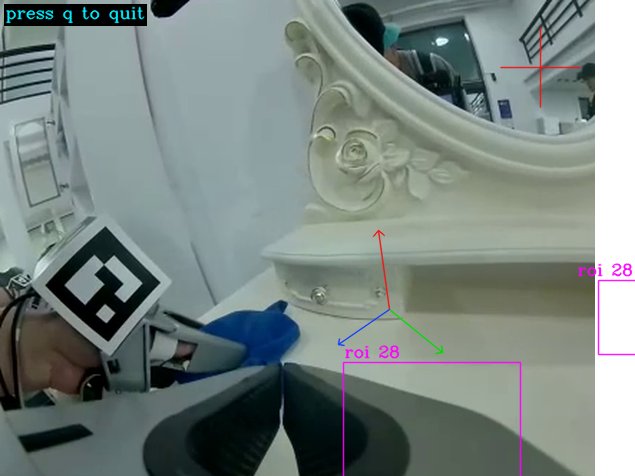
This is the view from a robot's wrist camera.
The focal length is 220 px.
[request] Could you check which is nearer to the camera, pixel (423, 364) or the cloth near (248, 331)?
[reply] Pixel (423, 364).
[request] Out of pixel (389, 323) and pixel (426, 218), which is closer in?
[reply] Pixel (389, 323).
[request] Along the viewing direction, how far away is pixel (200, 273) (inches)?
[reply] 27.8 inches.
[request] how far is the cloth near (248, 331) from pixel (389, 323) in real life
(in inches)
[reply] 6.2 inches.
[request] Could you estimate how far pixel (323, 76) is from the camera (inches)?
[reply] 10.9 inches.
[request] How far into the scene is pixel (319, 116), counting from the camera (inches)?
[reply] 12.0 inches.
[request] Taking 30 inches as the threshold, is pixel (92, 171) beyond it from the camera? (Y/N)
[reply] N.
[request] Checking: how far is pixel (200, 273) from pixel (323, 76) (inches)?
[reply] 26.5 inches.
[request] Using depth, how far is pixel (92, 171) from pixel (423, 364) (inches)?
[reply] 30.7 inches.
